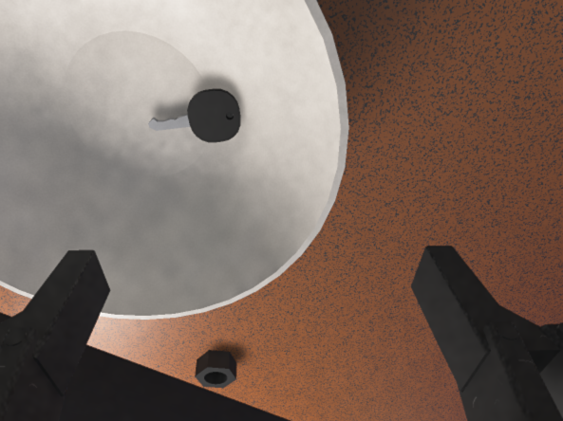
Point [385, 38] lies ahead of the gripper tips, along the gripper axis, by 4 in.
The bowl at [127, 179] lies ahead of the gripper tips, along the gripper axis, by 4 in.
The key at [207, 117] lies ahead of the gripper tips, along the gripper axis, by 3 in.
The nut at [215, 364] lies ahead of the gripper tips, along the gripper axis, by 3 in.
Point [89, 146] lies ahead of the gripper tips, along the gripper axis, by 4 in.
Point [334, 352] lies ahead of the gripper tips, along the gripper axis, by 4 in.
